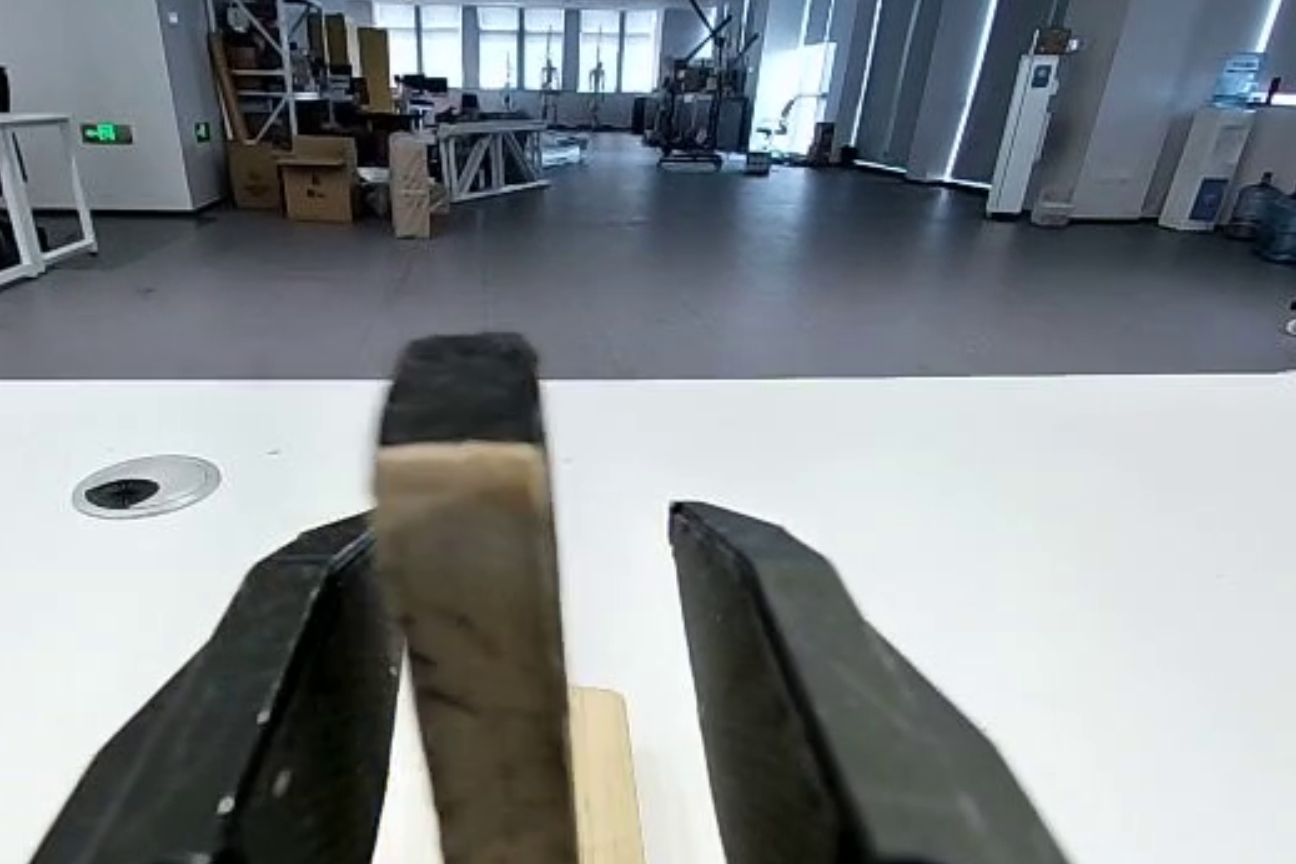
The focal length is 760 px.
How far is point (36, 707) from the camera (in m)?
0.216
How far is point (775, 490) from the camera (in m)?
0.345
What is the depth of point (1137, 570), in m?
0.292
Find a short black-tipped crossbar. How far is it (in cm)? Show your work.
Location: (475, 660)
Edge pixels: (416, 690), (565, 678)
Size in the image = sqrt((565 - 416)^2 + (690 - 678)^2) = 149 px
Physical size: about 1.3 cm
Distance = focal length * physical size / size in the image = 760 * 1.3 / 149 = 6.6 cm
